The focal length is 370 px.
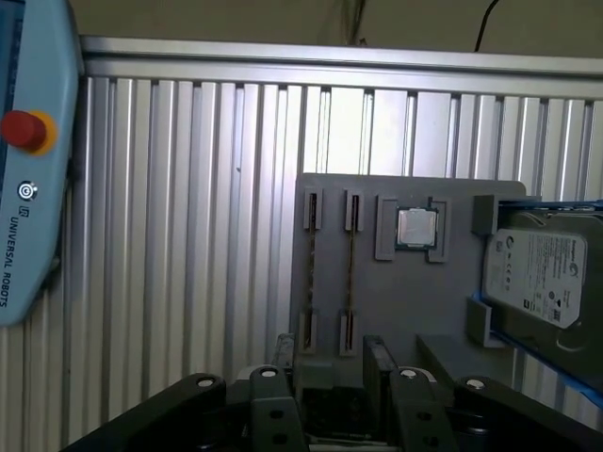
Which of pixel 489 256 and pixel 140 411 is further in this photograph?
pixel 489 256

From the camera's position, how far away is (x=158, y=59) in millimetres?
342

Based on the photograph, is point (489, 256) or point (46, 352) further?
point (46, 352)

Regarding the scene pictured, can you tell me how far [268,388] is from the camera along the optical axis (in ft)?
0.326

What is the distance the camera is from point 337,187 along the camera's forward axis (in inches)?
13.22

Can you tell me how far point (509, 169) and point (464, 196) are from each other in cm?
5.0

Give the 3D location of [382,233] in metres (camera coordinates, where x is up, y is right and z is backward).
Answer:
(-0.003, 0.071, -0.327)

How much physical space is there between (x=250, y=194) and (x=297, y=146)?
0.203 feet

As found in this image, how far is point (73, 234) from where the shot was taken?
0.353 meters

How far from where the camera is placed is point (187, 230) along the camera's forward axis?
350 mm

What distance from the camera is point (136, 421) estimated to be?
84 millimetres

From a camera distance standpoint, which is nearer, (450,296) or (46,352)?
(450,296)

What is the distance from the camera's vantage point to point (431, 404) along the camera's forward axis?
91mm

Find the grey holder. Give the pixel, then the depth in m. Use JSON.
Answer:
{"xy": [405, 310], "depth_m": 0.341}

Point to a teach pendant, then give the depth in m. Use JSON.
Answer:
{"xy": [27, 160], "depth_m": 0.311}

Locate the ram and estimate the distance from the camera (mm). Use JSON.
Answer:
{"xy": [351, 274], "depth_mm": 338}

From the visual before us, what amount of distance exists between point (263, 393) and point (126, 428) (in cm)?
3.3

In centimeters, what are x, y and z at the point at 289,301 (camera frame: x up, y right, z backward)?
(-6.7, -1.2, -34.9)

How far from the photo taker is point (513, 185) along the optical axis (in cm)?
33.3

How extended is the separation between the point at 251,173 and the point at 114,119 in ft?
0.456
